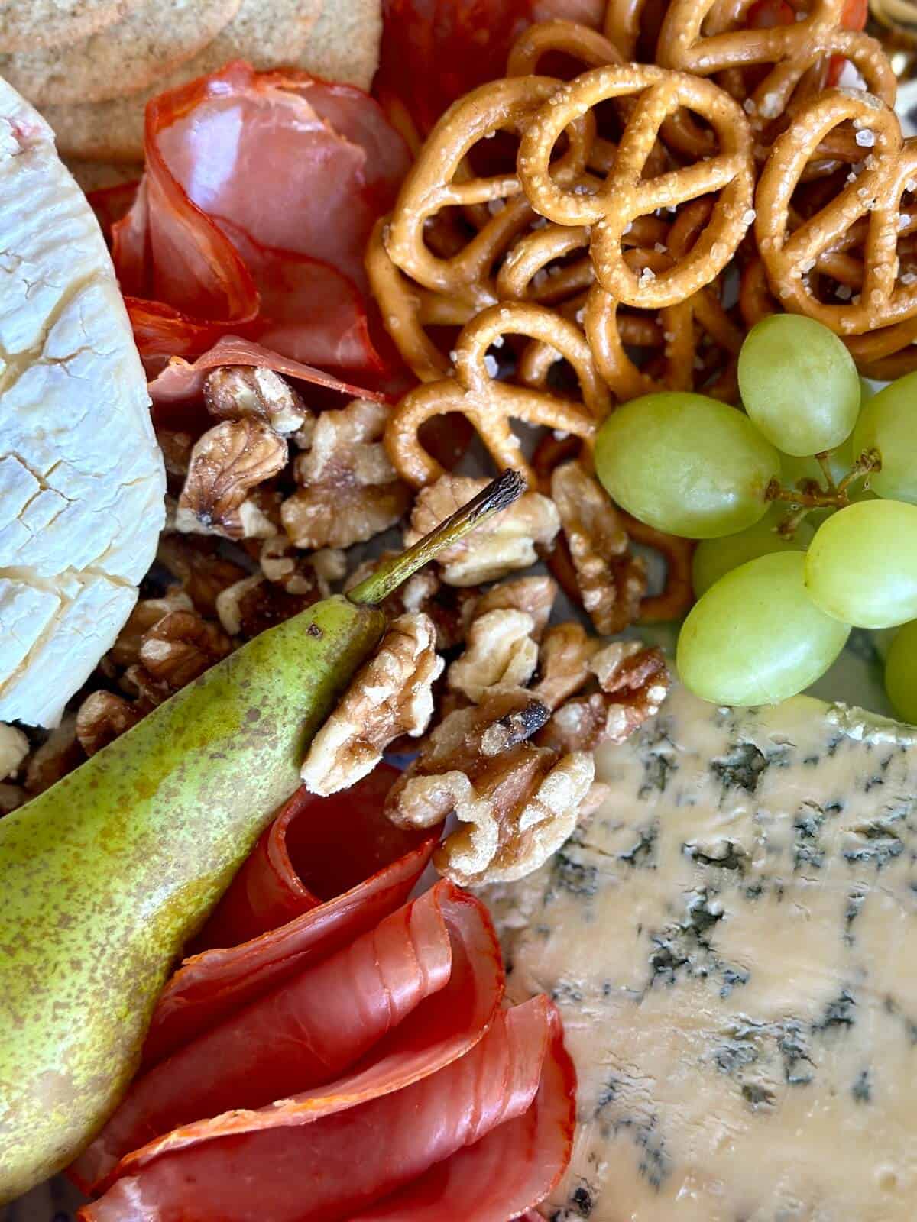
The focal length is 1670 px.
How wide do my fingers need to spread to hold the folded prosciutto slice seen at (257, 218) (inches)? 1.9 inches
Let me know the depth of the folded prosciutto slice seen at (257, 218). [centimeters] 27.7 centimeters
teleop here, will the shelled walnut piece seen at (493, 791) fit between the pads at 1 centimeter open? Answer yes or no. no
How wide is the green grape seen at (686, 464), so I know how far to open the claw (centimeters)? 2.1 centimeters
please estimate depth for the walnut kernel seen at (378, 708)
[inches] 9.7 inches
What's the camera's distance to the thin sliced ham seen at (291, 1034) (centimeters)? 25.2 centimeters
